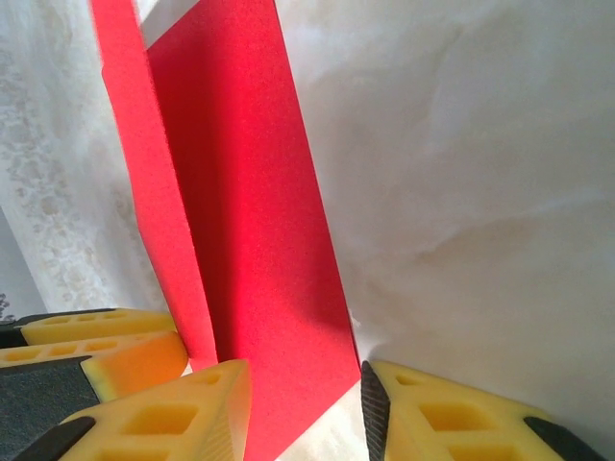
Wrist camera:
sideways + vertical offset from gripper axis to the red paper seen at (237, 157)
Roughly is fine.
left by 2 centimetres, up by 5 centimetres
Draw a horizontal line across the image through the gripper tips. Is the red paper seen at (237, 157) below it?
no
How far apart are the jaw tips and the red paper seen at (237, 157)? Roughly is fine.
6 centimetres
